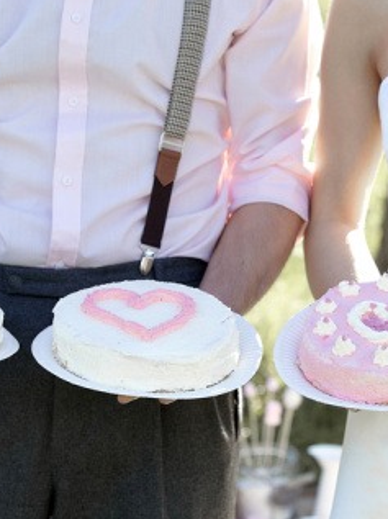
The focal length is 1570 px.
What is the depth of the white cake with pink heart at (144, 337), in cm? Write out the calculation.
Edges: (52, 340), (240, 341)
Real size ≈ 25.8 cm
Size in pixels = √((240 - 52)² + (341 - 340)²) = 188 px
Depth = focal length · real size / size in pixels = 1570 · 25.8 / 188 = 215.5 cm
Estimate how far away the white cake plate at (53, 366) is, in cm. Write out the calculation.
Edges: (35, 360), (263, 349)
Real size ≈ 31.5 cm
Size in pixels = √((263 - 35)² + (360 - 349)²) = 228 px
Depth = focal length · real size / size in pixels = 1570 · 31.5 / 228 = 216.9 cm
